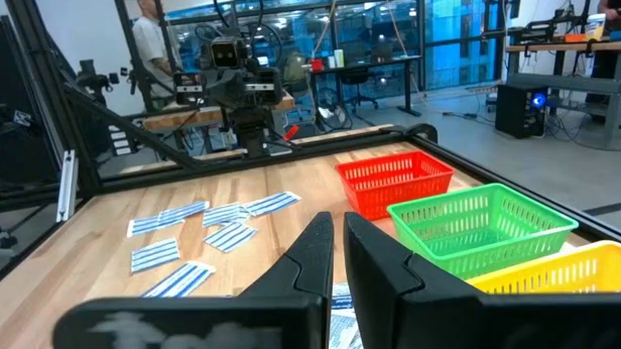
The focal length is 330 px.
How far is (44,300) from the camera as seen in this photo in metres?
0.40

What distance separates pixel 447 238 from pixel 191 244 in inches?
13.71

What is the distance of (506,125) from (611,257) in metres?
3.51

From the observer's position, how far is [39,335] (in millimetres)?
340

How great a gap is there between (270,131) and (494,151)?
9.154 feet

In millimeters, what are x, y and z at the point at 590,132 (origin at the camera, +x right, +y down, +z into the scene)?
(2636, -394, 3052)

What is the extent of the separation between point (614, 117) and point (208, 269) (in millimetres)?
3303

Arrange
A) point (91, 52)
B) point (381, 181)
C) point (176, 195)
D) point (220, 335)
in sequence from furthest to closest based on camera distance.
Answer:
1. point (91, 52)
2. point (176, 195)
3. point (381, 181)
4. point (220, 335)

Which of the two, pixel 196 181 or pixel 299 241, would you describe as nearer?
pixel 299 241

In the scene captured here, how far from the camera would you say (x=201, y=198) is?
0.63 meters

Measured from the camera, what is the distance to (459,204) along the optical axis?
1.307 feet

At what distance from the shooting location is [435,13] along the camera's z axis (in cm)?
413.4

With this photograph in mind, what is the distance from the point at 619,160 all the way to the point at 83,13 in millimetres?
4459

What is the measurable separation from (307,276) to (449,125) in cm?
419.0

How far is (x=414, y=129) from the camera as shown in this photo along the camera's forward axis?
0.79m

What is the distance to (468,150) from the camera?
10.060 ft

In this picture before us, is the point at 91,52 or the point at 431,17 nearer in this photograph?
the point at 91,52

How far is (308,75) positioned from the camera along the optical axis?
4.05m

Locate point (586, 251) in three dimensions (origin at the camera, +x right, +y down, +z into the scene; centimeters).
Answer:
(23.5, 6.6, 27.6)

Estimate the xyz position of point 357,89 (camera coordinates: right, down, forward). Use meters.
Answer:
(0.624, -1.135, 4.375)

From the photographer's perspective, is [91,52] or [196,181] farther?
[91,52]

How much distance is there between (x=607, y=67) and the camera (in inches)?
104.50

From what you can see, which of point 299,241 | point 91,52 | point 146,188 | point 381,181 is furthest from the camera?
point 91,52
